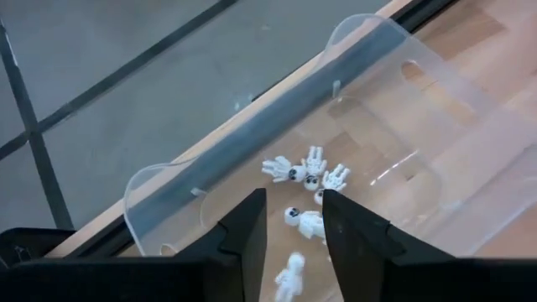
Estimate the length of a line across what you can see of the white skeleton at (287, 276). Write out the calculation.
Real span: about 1.8 cm
Edges: (277, 276), (301, 278)
Span in pixels = sqrt((301 - 277)^2 + (278 - 276)^2) = 24 px
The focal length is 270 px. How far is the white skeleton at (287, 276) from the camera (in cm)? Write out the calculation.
Depth = focal length * real span / span in pixels = 270 * 1.8 / 24 = 20.2 cm
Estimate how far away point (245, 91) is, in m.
1.225
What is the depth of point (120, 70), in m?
1.401
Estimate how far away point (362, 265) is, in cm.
7.0
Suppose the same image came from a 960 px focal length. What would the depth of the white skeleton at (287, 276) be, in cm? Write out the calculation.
Depth = focal length * real span / span in pixels = 960 * 1.8 / 24 = 72.0 cm
